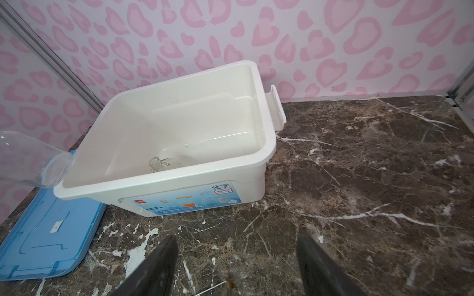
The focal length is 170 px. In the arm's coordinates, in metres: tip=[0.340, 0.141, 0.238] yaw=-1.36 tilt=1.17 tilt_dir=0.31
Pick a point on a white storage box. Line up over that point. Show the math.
White storage box: pixel (203, 118)
Where the gripper would land: (266, 276)
Gap right in the picture ~ -0.113 m
Gap up in the picture ~ 0.299 m
Picture right, in the arm's axes = (cos(yaw), sin(yaw)) = (cos(-1.36), sin(-1.36)) = (0.209, -0.978)
Picture up, in the arm's axes = (-sin(yaw), cos(yaw)) = (0.978, 0.209)
Move = gap right * picture right + gap up * picture up = -0.113 * (0.209, -0.978) + 0.299 * (0.978, 0.209) = (0.269, 0.173) m
Goal = tip + move = (0.340, 0.141) + (0.269, 0.173) = (0.609, 0.314) m
Distance to move = sqrt(0.269**2 + 0.173**2) = 0.320 m
Already lined up (within 0.02 m)? 0.320 >= 0.02, so no
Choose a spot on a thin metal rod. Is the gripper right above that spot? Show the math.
Thin metal rod: pixel (219, 284)
Where the gripper would land: (266, 276)
Gap right in the picture ~ -0.077 m
Gap up in the picture ~ -0.008 m
Picture right, in the arm's axes = (cos(yaw), sin(yaw)) = (cos(-1.36), sin(-1.36)) = (0.209, -0.978)
Picture up, in the arm's axes = (-sin(yaw), cos(yaw)) = (0.978, 0.209)
Move = gap right * picture right + gap up * picture up = -0.077 * (0.209, -0.978) + (-0.008) * (0.978, 0.209) = (-0.024, 0.074) m
Goal = tip + move = (0.340, 0.141) + (-0.024, 0.074) = (0.316, 0.215) m
Distance to move = sqrt((-0.024)**2 + 0.074**2) = 0.078 m
Lined up (within 0.02 m)? 0.078 >= 0.02, so no
